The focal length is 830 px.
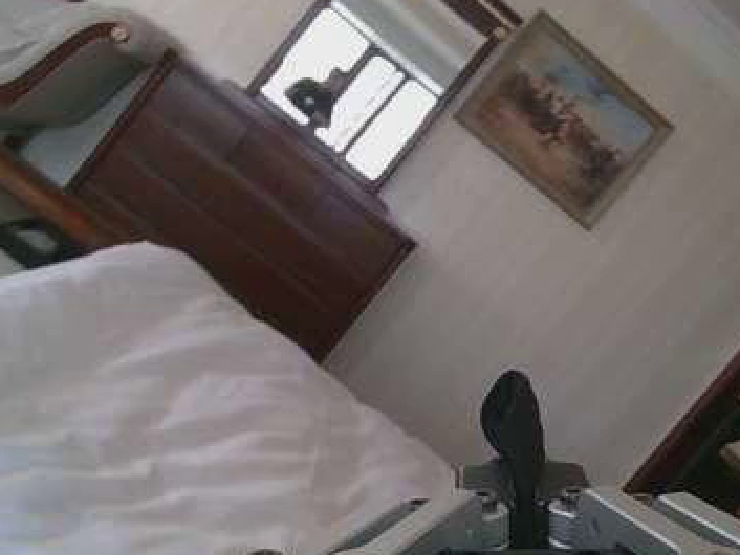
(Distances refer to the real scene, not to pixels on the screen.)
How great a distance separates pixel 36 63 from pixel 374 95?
1.30 meters

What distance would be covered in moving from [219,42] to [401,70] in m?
0.75

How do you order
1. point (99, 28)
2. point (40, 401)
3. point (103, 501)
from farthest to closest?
point (99, 28)
point (40, 401)
point (103, 501)

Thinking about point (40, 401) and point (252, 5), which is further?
point (252, 5)

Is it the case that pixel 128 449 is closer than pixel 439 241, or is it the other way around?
pixel 128 449

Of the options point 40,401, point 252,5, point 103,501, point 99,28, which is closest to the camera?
point 103,501

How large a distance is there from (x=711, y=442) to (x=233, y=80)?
8.593ft

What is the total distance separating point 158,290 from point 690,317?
290.5 cm

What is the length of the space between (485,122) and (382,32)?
1.875 ft

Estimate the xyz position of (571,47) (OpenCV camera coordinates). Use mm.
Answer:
(871, -997, 3513)

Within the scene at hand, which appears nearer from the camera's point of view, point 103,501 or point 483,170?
point 103,501

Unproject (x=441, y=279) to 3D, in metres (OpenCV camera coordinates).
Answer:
(0.321, 0.011, 3.661)

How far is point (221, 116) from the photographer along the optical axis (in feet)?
10.20

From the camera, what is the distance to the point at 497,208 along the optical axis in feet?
11.88

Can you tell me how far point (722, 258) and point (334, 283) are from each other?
1811 mm

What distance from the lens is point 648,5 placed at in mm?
3485

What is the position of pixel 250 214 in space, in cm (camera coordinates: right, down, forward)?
(-43.5, -23.2, 315.6)

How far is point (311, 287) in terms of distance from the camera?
3195 mm

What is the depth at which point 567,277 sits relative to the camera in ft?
12.02

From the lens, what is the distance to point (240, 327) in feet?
5.12

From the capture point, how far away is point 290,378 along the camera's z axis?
4.883ft

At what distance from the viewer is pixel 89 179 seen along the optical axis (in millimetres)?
3134

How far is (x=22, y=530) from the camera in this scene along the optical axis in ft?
2.41
